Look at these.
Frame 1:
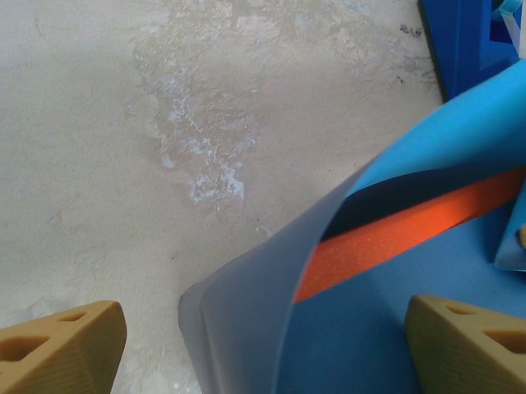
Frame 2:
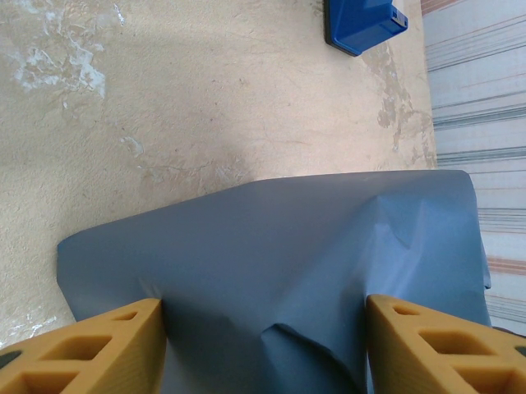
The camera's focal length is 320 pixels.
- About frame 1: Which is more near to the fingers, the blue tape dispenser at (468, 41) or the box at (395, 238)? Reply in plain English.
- The box is closer.
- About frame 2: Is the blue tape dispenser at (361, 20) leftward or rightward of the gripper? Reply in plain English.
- Easy: right.
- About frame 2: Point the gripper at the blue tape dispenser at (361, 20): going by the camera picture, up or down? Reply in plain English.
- In the picture, up.
